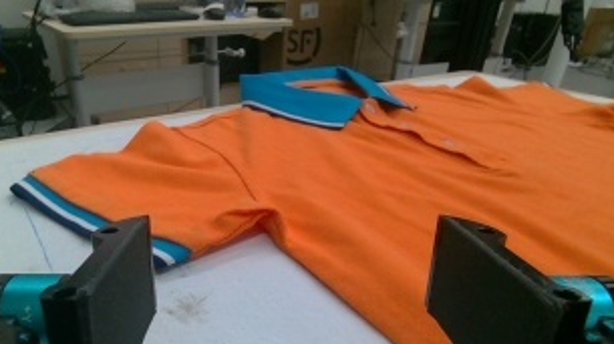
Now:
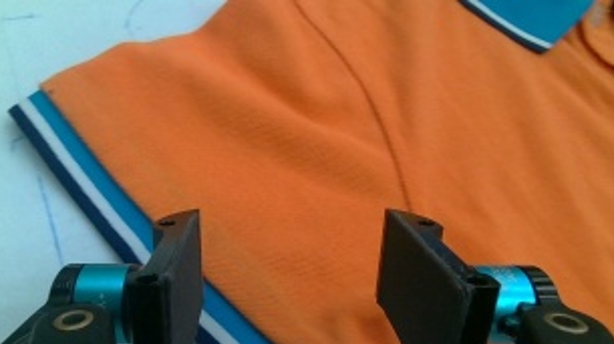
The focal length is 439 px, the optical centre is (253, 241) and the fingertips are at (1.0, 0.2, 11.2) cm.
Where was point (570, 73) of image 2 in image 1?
[359, 133]
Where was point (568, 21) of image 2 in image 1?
[351, 113]
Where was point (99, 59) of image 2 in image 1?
[61, 161]
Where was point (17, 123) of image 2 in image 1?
[14, 194]
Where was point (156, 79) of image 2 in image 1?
[94, 165]
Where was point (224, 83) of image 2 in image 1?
[134, 163]
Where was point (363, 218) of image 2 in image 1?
[219, 199]
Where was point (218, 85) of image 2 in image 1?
[131, 163]
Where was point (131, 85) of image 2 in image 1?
[80, 168]
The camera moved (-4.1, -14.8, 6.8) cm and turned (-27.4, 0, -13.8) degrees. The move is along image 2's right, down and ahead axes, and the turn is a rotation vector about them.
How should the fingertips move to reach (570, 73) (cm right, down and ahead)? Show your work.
Same point in image 1: (359, 133)
Lens distortion: small
Without the rotation = (359, 133) rotated by (27.4, 0, 13.8) degrees = (446, -99)
Disparity in y = -99 − 73 = -172 px
Pixels from centre = -99 − 241 = -340 px
Depth = (focal length × move down − pixels from centre × move ahead) ÷ disparity = (439 × (-14.8) − (-340) × 6.8) ÷ (-172) = (-6497.2 − (-2312)) ÷ (-172) = -4185.2 ÷ (-172) = 24.3 cm
Right of the camera ≈ 17.7 cm
Down from the camera ≈ -9.5 cm
Offset = (right, down, depth) − fingertips = (17.7, -9.5, 24.3) − (1.0, 0.2, 11.2) = (16.7, -9.7, 13.1) cm
Between the fingers? no
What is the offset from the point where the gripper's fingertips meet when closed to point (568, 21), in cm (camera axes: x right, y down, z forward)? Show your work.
Same point in image 1: (351, 113)
Lens distortion: small
Without the rotation = (351, 113) rotated by (27.4, 0, 13.8) degrees = (447, -134)
Disparity in y = -134 − 21 = -155 px
Pixels from centre = -134 − 241 = -375 px
Depth = (focal length × move down − pixels from centre × move ahead) ÷ disparity = (439 × (-14.8) − (-375) × 6.8) ÷ (-155) = (-6497.2 − (-2550)) ÷ (-155) = -3947.2 ÷ (-155) = 25.5 cm
Right of the camera ≈ 18.5 cm
Down from the camera ≈ -13.0 cm
Offset = (right, down, depth) − fingertips = (18.5, -13.0, 25.5) − (1.0, 0.2, 11.2) = (17.5, -13.2, 14.3) cm
Between the fingers? no
